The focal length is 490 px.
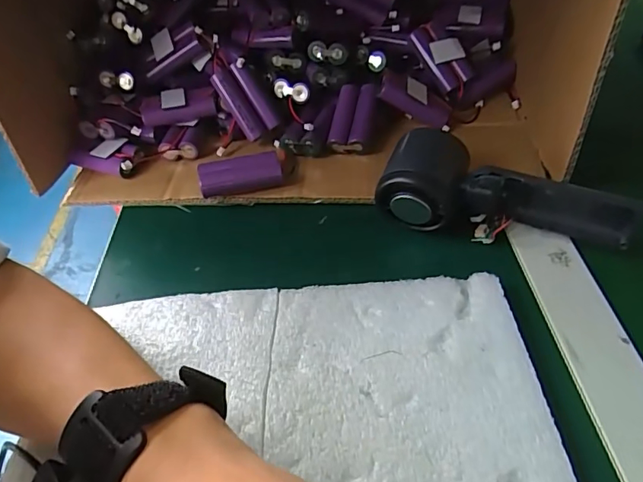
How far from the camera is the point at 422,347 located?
0.920ft

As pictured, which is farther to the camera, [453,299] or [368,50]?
[368,50]

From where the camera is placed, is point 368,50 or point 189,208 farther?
point 368,50

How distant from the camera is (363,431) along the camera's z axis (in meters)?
0.251

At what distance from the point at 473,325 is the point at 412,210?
93 millimetres

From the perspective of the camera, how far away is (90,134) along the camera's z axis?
43.4 cm

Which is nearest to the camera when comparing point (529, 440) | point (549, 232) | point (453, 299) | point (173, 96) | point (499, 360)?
point (529, 440)

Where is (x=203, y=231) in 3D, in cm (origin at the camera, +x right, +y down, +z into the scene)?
(-9.4, -0.8, 38.6)

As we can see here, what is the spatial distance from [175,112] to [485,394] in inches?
13.30

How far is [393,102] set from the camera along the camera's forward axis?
16.84 inches

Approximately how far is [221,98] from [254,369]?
0.260 m

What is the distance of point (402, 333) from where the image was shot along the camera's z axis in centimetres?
28.9

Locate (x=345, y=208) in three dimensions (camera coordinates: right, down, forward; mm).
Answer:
(19, -26, 390)

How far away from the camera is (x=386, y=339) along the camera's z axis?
0.942 feet

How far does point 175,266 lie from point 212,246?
1.26 inches

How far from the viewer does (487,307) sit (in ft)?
0.977

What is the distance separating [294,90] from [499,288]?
0.249 m

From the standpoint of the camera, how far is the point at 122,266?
360 mm

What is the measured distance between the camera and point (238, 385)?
0.890 ft

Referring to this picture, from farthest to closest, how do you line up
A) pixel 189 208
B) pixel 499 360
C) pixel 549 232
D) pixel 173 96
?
1. pixel 173 96
2. pixel 189 208
3. pixel 549 232
4. pixel 499 360

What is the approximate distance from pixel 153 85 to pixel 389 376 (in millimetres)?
349

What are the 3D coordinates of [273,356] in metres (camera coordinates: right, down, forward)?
(-0.028, 0.067, 0.284)

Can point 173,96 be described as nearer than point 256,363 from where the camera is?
No
